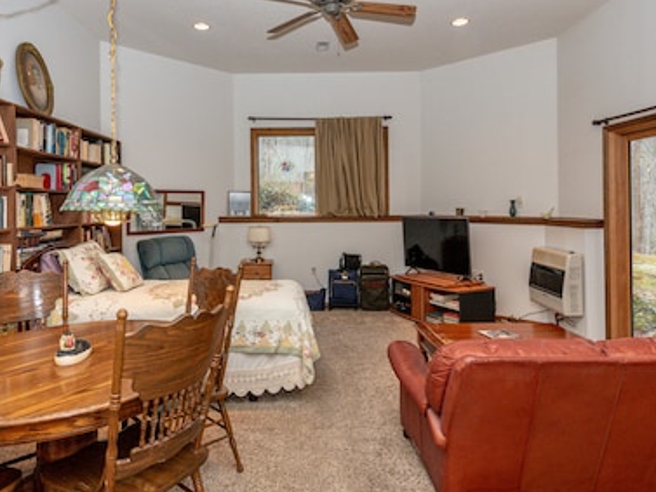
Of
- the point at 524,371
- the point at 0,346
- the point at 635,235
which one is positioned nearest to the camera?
the point at 524,371

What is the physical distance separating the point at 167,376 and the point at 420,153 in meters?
4.87

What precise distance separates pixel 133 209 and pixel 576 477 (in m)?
2.12

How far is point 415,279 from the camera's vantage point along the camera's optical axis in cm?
510

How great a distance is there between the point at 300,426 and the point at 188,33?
3723mm

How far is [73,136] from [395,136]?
362cm

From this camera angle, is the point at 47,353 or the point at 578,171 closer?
the point at 47,353

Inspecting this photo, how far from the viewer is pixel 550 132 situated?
4.48 metres

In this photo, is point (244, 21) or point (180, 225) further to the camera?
point (180, 225)

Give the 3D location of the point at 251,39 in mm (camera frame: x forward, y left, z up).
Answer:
(4410, 773, 2111)

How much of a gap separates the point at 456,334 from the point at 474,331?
0.49 feet

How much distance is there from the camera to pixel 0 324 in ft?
7.46

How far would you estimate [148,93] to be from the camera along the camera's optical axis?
489 centimetres

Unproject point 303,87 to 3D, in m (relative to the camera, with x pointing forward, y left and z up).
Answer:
(5.60, 0.31, 2.04)

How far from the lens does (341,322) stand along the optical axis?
4997 mm

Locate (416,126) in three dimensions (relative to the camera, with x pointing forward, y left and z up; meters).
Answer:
(5.65, -1.15, 1.56)

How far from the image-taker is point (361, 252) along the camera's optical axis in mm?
5753

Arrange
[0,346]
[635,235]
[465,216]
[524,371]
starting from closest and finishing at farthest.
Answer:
[524,371] < [0,346] < [635,235] < [465,216]

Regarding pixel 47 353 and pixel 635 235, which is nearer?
pixel 47 353

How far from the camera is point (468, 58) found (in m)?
5.01

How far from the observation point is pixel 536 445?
1.81m

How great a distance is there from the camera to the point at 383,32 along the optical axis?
4235mm

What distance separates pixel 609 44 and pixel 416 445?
357 cm
